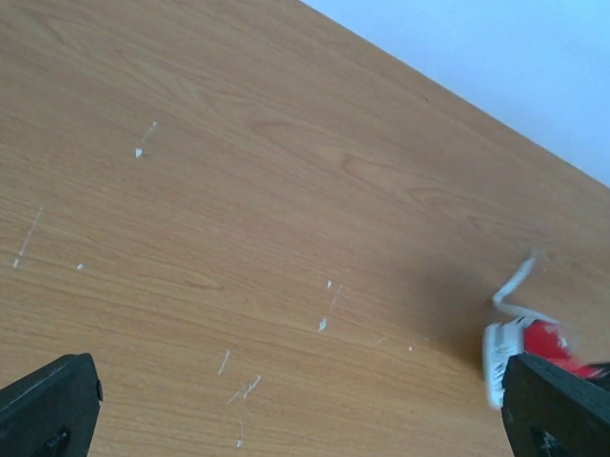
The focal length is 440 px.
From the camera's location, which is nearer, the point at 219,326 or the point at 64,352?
the point at 64,352

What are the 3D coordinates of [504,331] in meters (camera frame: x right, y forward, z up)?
(0.172, 0.381, -0.089)

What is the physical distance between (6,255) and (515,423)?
0.32 meters

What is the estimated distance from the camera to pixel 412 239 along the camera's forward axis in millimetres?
487

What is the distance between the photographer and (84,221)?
1.072ft

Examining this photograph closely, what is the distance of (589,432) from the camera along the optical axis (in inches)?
2.67

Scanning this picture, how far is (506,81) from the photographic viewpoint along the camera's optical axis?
58.7 cm

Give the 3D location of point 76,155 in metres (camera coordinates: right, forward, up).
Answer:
(-0.179, 0.340, 0.057)

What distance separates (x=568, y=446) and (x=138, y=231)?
32.4 centimetres

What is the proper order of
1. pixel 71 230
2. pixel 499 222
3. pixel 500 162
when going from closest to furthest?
pixel 71 230
pixel 499 222
pixel 500 162

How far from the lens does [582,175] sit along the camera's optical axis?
72.3 centimetres

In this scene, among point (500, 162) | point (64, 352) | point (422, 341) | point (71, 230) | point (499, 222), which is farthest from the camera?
point (500, 162)

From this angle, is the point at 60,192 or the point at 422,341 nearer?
the point at 60,192

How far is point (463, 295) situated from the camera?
497 mm

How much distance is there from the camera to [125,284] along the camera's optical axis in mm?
326

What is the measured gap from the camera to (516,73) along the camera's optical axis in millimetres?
573

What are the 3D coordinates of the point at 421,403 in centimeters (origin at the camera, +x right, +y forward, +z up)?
(11.1, 42.2, -16.7)

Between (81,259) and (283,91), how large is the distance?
10.47 inches

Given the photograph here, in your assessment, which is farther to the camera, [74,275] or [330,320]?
[330,320]

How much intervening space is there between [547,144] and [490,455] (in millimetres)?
468

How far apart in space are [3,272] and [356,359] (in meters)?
0.29

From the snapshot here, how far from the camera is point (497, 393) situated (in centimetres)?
38.3

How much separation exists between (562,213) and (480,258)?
0.22 meters
